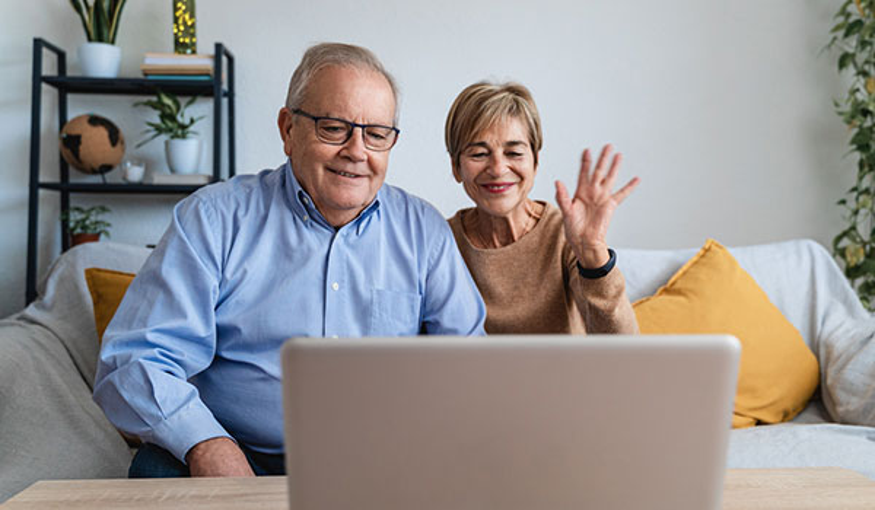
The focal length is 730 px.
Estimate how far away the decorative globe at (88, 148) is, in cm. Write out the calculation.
Endpoints: (59, 144), (125, 144)
Physical size ≈ 22.0 cm
Apparent size = 125 − 59 = 66 px
Distance = focal length × physical size / apparent size = 730 × 22.0 / 66 = 243.3 cm
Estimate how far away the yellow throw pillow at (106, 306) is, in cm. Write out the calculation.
Endpoints: (134, 273), (99, 341)
Physical size ≈ 19.8 cm
Apparent size = √((134 − 99)² + (341 − 273)²) = 76 px
Distance = focal length × physical size / apparent size = 730 × 19.8 / 76 = 190.2 cm
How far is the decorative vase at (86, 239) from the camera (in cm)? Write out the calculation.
Endpoints: (70, 238), (101, 237)
Physical size ≈ 10.5 cm
Apparent size = √((101 − 70)² + (238 − 237)²) = 31 px
Distance = focal length × physical size / apparent size = 730 × 10.5 / 31 = 247.3 cm
